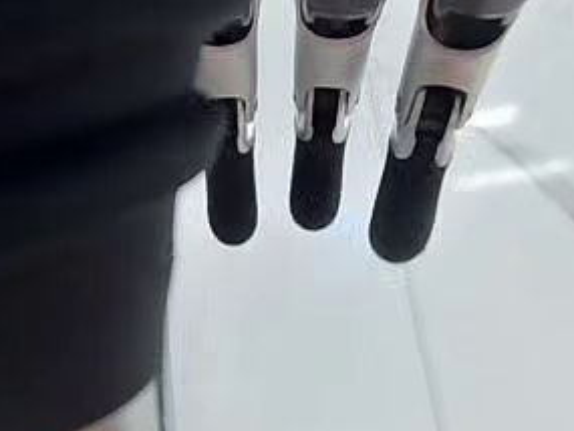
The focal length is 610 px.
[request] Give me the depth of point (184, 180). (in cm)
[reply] Close to 6.0 cm.
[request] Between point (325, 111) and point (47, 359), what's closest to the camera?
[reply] Point (47, 359) is closest.
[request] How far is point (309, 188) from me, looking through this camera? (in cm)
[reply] It's 16.9 cm away.
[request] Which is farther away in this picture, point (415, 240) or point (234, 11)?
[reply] Looks like point (415, 240).
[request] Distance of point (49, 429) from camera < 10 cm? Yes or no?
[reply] yes
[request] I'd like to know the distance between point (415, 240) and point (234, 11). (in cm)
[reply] 11.5 cm
